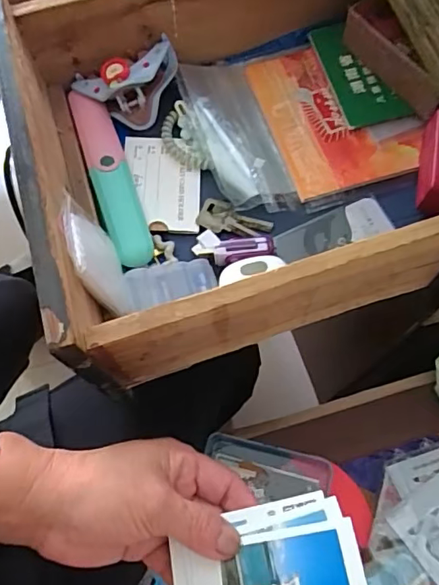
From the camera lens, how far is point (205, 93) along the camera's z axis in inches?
16.91

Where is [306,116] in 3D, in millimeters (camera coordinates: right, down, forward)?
(70, -142, 415)

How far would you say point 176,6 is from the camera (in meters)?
0.395

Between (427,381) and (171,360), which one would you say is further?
(427,381)

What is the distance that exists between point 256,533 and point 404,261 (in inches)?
6.98

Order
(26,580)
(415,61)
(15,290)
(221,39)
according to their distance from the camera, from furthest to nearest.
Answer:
(15,290) > (221,39) > (415,61) > (26,580)

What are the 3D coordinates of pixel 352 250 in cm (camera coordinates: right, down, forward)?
(7.4, -2.4, 28.6)

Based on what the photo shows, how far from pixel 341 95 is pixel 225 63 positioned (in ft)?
0.337

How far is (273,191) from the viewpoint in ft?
1.288

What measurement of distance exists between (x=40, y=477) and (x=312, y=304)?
0.608 feet

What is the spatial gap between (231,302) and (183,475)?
9.7 cm

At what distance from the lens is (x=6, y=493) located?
24.0 cm

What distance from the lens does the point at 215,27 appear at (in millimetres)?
419

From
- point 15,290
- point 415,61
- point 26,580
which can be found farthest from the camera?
point 15,290

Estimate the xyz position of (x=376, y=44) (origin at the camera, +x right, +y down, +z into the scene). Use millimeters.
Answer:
(122, -193, 400)

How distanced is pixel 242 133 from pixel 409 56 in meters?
0.136

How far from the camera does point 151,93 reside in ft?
1.344

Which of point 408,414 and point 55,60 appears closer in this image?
point 55,60

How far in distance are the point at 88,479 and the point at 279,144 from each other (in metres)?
0.286

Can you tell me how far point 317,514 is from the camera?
26.0 centimetres

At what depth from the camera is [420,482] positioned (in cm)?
42.6

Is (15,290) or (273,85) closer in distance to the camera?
(273,85)

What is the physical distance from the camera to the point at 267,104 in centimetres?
42.6
